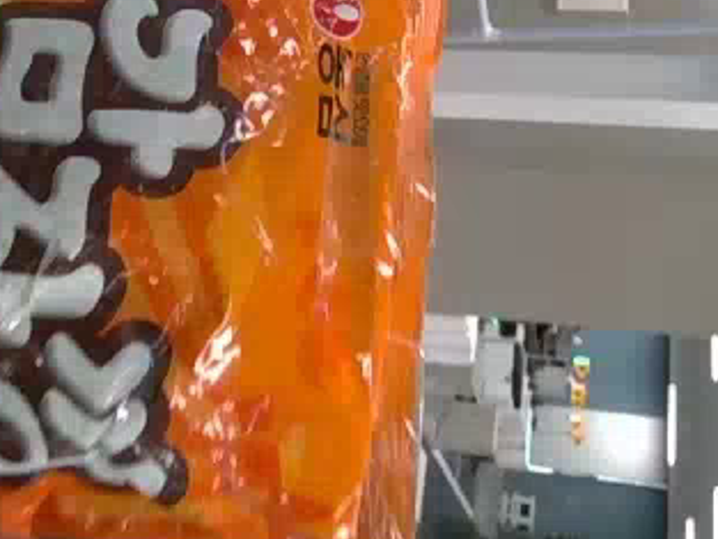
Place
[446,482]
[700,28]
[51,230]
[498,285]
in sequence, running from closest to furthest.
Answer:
[51,230] → [700,28] → [498,285] → [446,482]

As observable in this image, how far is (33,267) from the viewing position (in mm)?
197

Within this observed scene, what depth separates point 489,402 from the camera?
744.4cm

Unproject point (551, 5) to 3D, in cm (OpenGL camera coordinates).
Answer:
(32.3, 44.5, -150.3)

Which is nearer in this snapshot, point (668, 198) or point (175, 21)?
point (175, 21)

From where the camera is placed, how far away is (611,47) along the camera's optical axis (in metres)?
1.408

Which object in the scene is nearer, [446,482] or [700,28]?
[700,28]

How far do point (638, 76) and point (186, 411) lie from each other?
5.85 inches

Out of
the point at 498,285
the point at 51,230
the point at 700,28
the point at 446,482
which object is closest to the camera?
the point at 51,230

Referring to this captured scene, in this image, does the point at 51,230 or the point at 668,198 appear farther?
the point at 668,198

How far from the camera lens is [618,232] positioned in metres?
1.677

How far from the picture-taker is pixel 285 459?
209 millimetres

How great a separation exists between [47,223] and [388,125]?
86 millimetres

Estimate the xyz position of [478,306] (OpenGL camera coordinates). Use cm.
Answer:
(26.2, -7.7, -204.6)

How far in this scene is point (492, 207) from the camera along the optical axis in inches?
65.80

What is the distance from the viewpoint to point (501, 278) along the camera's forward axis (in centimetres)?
191.5

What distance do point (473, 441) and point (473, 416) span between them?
0.203 m

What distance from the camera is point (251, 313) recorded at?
0.207 metres

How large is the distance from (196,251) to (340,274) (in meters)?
0.035

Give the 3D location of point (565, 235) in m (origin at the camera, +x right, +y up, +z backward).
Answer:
(0.383, 0.068, -1.718)

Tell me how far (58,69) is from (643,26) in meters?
1.353

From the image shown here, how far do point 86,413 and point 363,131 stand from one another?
9.3cm

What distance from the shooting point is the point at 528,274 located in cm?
187.4
